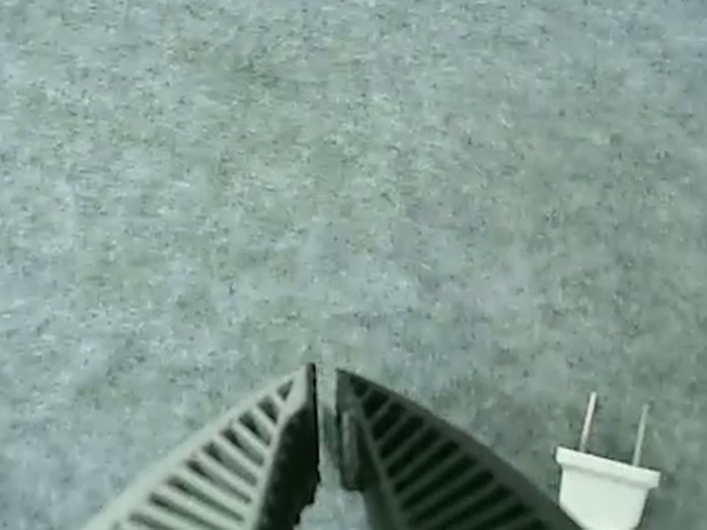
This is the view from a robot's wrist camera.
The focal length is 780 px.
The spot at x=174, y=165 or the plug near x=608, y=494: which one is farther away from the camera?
spot at x=174, y=165

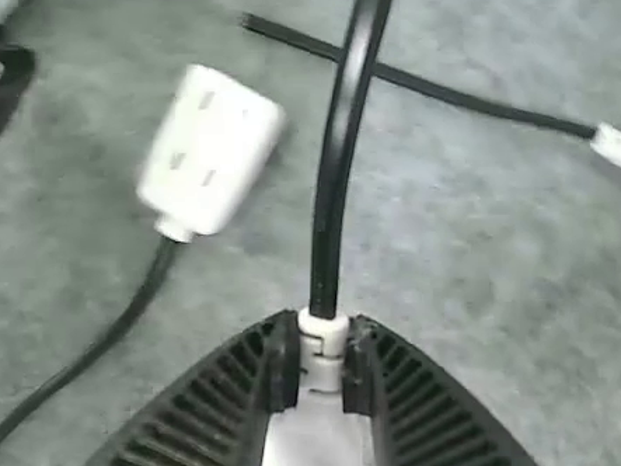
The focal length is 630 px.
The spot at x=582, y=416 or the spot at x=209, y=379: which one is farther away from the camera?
spot at x=582, y=416

